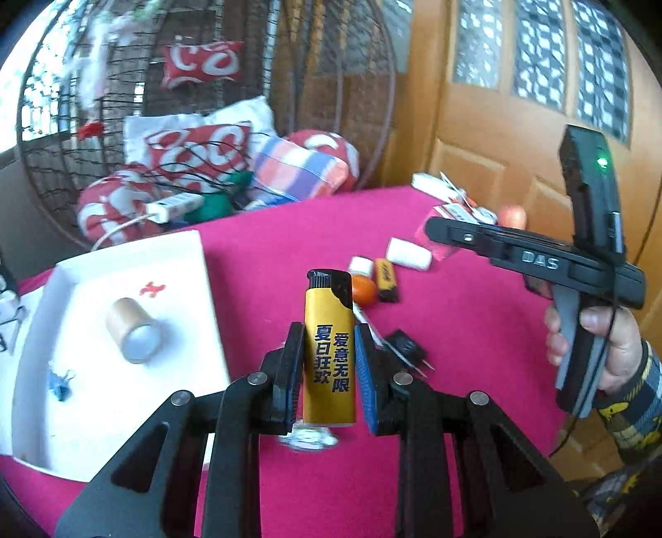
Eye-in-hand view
- distance camera to the spot at pixel (274,63): 76.7 cm.
- distance camera to the spot at pixel (271,475): 14.0 cm.
- distance camera to the spot at pixel (425,241): 19.2 cm.
- distance camera to the spot at pixel (140,220): 37.3 cm.
- distance camera to the spot at pixel (525,222): 46.9 cm.
